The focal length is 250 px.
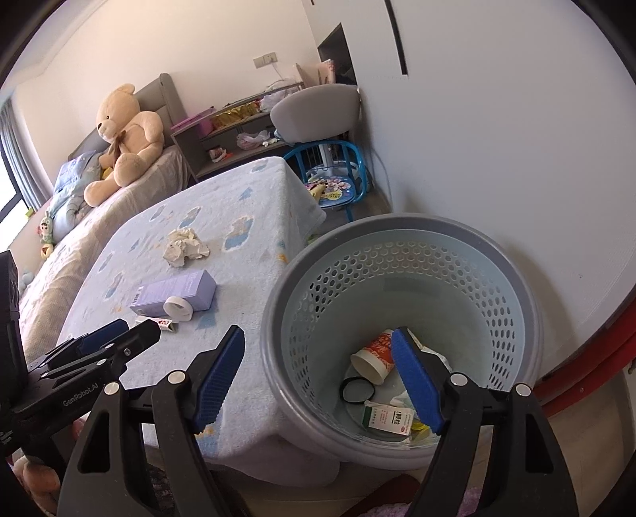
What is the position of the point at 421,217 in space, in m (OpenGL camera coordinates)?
(0.121, 0.058, -0.267)

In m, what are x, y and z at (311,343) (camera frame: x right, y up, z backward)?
(-0.008, -0.095, -0.292)

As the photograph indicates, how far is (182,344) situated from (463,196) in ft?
1.599

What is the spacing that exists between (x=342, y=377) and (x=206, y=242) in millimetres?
336

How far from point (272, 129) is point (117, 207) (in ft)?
3.428

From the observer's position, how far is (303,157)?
3.585 feet

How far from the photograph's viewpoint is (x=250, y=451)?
6.50 inches

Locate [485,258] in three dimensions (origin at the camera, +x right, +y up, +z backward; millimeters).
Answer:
(184, 9, -225)

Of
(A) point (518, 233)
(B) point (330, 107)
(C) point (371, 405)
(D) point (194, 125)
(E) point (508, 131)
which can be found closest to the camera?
(E) point (508, 131)

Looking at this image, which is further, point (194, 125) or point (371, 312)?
point (194, 125)

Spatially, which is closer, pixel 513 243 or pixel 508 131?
pixel 508 131

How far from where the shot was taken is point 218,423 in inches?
7.05

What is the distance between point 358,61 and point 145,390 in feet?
3.201

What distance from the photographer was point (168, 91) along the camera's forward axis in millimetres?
1247

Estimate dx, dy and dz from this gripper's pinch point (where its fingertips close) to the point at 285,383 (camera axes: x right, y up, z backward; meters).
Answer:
(-0.026, -0.051, -0.040)

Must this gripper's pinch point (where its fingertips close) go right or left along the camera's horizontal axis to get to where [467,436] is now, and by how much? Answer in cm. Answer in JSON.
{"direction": "right", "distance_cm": 4.0}

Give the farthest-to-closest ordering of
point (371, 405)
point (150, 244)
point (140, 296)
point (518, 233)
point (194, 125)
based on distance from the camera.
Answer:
point (194, 125) > point (150, 244) > point (371, 405) > point (140, 296) > point (518, 233)

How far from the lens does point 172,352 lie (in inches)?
9.82

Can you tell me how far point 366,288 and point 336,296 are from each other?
4.8 centimetres

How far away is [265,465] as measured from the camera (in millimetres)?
193

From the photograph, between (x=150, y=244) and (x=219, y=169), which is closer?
(x=150, y=244)

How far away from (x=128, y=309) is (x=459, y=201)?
62.8 centimetres

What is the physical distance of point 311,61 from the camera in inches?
53.19

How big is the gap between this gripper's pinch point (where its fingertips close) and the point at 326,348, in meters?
0.221

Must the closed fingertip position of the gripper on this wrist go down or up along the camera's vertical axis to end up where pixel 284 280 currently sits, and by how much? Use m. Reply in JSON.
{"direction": "up", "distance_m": 0.022}

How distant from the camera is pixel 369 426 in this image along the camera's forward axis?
31.3cm

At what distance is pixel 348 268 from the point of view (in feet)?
1.014
